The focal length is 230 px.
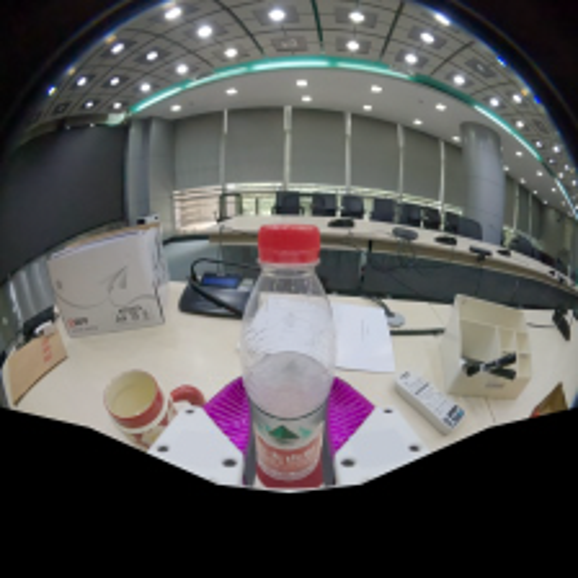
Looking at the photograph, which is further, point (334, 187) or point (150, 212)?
point (334, 187)

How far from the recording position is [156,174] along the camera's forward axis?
11.814ft

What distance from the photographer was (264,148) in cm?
419.7

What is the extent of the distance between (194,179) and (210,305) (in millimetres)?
5013

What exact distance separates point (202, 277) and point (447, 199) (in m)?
6.304

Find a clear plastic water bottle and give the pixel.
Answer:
[287, 349]

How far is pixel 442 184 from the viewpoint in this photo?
14.231 feet

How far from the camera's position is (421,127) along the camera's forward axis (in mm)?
3508

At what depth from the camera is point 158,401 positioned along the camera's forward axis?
0.191 meters

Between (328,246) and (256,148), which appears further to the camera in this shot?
(256,148)

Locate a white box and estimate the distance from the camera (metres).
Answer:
(107,279), 0.367 metres

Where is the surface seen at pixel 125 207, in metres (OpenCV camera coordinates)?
(-3.219, -1.560, 3.280)

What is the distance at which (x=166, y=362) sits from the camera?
359 mm

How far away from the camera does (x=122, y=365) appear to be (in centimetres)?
32.8

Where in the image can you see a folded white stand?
(491, 341)

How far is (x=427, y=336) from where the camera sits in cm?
44.4

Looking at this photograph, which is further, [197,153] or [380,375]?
[197,153]

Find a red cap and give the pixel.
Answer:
(290,246)

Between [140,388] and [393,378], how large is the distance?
38.1cm

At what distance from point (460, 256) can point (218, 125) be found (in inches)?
203.77

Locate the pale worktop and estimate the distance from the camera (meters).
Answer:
(181, 344), 0.413 meters

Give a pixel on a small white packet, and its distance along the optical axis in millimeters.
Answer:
(429, 401), 254 millimeters

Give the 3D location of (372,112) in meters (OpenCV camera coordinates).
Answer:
(1.790, -3.810, 3.485)
